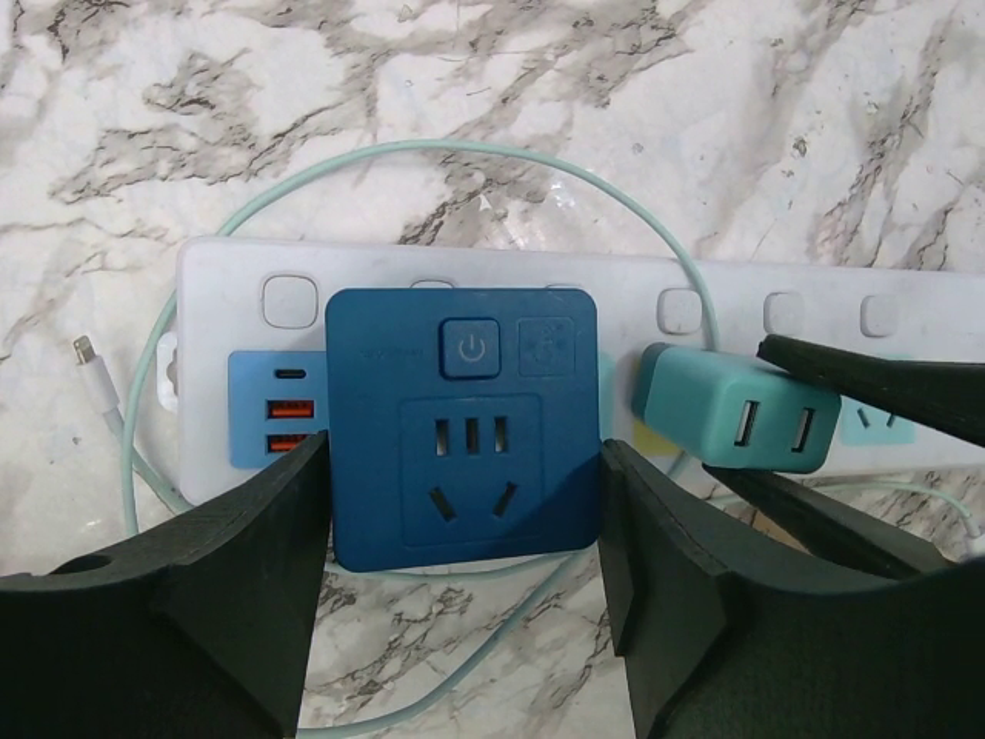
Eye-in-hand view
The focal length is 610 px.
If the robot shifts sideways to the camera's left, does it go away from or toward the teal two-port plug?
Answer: Away from.
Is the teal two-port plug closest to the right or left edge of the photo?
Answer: Right.
